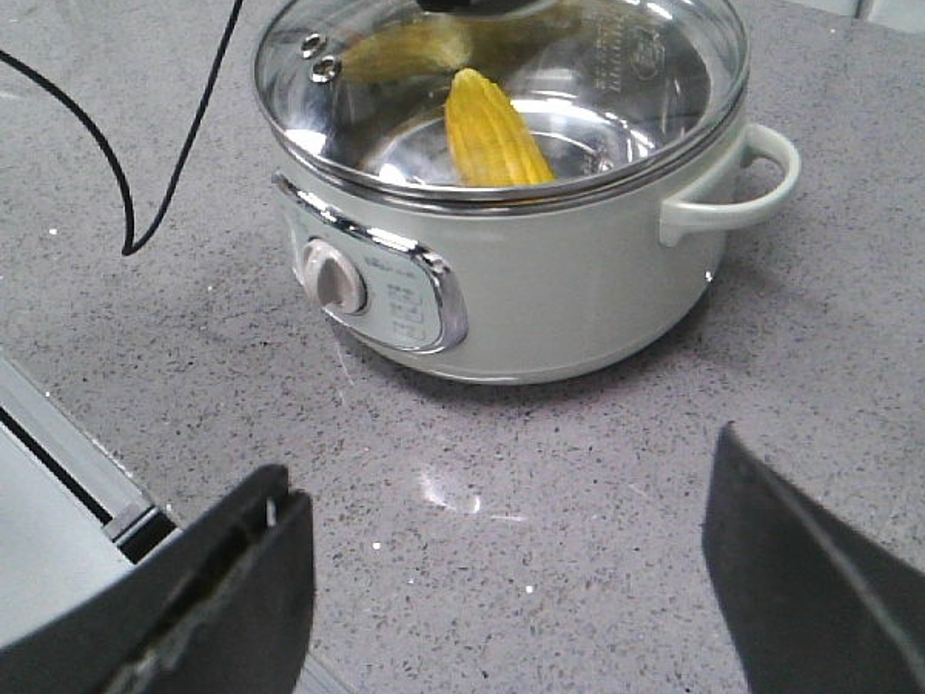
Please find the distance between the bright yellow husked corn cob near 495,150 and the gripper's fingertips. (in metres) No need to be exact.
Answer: 0.31
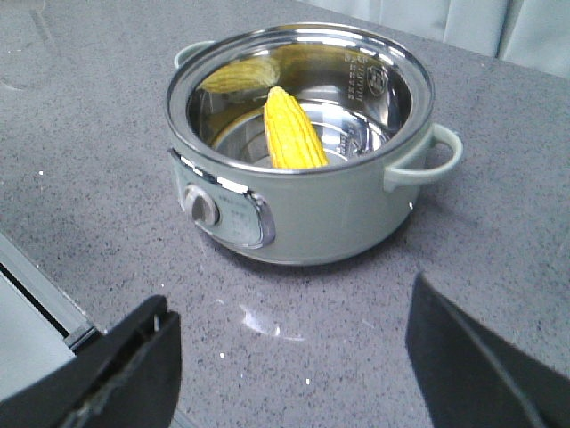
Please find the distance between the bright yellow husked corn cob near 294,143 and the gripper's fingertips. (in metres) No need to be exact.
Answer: 0.30
